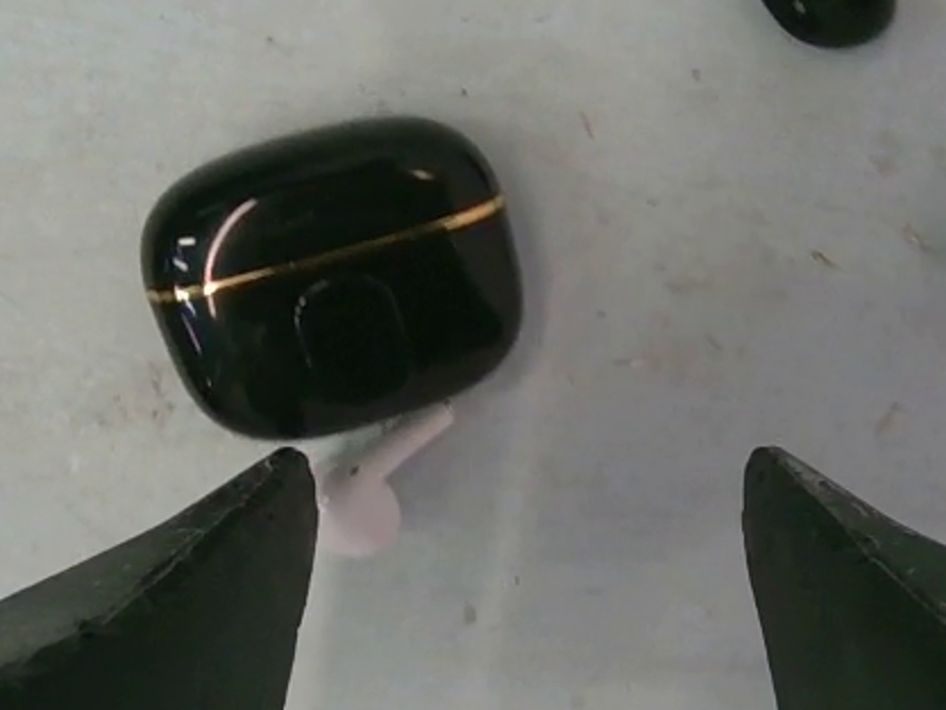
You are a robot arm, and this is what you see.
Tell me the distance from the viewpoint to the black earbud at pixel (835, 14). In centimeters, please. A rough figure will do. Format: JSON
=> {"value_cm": 15}
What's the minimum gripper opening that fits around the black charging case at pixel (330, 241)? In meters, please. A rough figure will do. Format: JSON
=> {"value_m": 0.05}
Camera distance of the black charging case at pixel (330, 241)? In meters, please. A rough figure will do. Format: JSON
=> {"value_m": 0.13}
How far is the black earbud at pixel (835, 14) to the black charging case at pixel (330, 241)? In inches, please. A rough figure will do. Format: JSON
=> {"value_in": 3}
